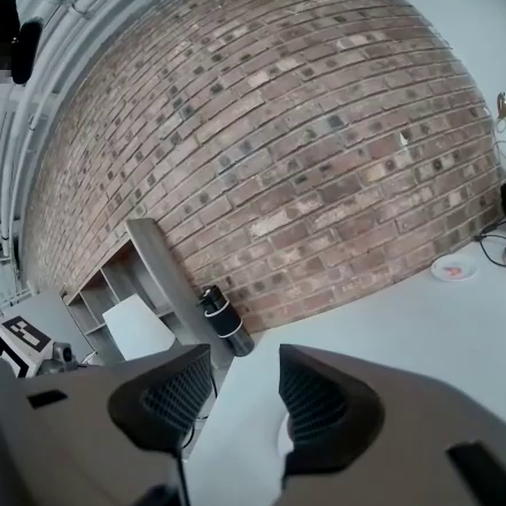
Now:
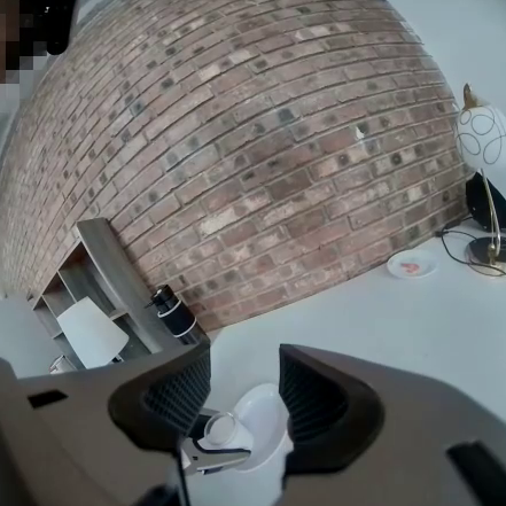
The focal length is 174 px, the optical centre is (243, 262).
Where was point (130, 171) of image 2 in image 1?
[180, 173]
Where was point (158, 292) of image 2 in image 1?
[207, 292]
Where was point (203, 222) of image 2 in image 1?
[254, 223]
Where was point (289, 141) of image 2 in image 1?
[339, 147]
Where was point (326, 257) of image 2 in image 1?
[374, 261]
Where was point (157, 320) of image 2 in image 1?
[203, 320]
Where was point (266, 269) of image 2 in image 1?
[315, 271]
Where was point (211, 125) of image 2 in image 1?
[264, 130]
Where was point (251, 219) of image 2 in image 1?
[303, 222]
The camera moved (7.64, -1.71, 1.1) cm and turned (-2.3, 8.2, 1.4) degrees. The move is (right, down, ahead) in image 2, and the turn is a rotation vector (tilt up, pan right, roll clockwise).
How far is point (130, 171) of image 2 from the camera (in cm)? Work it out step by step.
Match in image 1: (180, 173)
Lens distortion: too large to triangulate
Depth by eye: about 47.2 cm
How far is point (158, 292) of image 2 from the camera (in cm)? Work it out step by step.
Match in image 1: (207, 292)
Lens distortion: too large to triangulate
Depth by eye: about 49.7 cm
